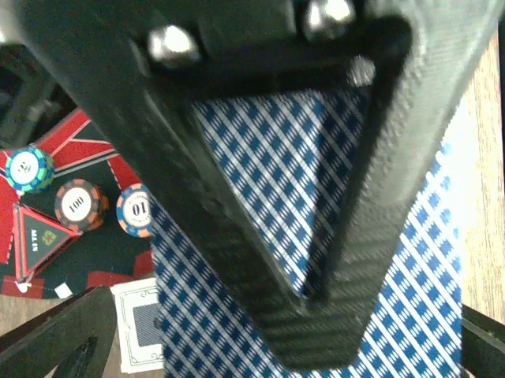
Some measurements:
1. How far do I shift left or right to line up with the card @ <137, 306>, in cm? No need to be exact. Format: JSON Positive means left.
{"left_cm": 9}
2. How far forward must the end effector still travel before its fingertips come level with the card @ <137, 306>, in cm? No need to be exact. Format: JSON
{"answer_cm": 10}
